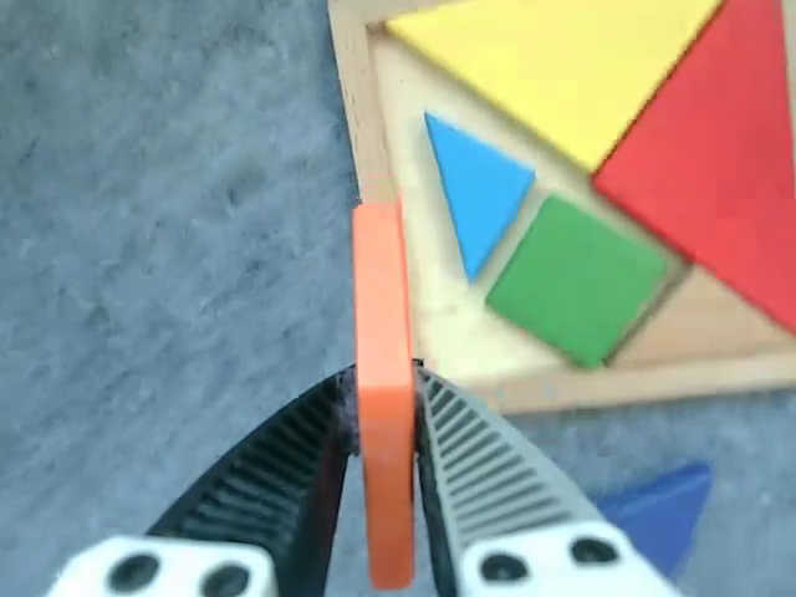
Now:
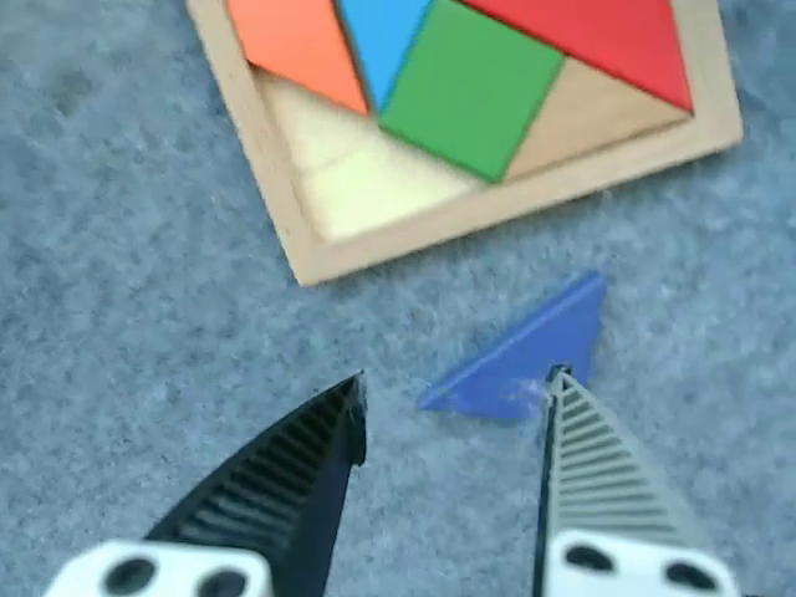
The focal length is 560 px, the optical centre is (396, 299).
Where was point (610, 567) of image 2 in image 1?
on the gripper
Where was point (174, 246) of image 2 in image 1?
[303, 345]
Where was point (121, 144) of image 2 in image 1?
[281, 245]
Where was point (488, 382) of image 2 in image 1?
hidden
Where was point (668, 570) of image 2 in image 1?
on the gripper
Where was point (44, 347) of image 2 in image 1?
[153, 409]
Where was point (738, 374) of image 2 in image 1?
out of view
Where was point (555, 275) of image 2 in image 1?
[662, 458]
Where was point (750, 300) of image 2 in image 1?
out of view
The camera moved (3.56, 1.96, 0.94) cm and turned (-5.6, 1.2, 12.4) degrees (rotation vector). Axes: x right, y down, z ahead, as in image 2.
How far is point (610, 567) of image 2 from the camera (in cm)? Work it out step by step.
In image 1: it moves with the camera, so can't triangulate
Estimated depth ≈ 7.4 cm
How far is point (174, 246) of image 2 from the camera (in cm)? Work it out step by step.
In image 1: (303, 345)
Lens distortion: small
With the camera's turn undone = (303, 345) rotated by (5.6, -1.2, -12.4) degrees = (298, 311)
Disparity in x = 298 - 174 = 124 px
Pixels from centre = 298 - 396 = -98 px
Depth = (focal length × move right - pixels from centre × move ahead) / disparity = (560 × 3.56 - (-98) × 0.94) / 124 = (1993.6 - (-92.12)) / 124 = 2085.72 / 124 = 16.8 cm
